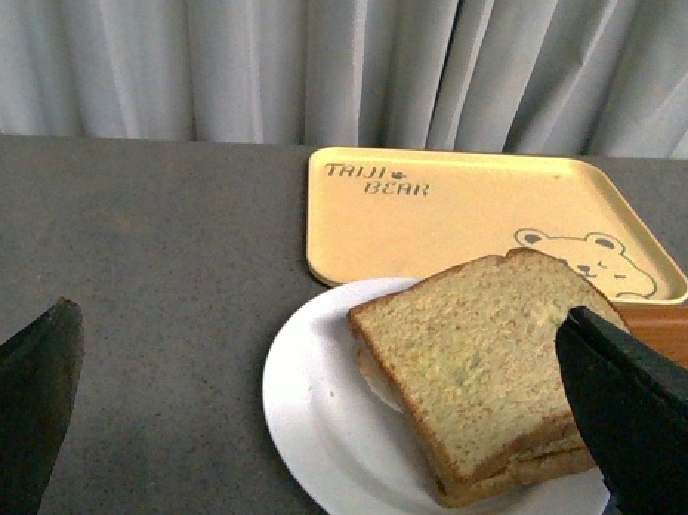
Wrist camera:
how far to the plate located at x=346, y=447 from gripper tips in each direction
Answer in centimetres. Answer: Right by 4.1cm; down by 23.3cm; forward by 15.1cm
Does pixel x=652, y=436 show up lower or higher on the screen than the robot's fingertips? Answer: Lower
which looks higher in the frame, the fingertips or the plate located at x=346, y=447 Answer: The fingertips
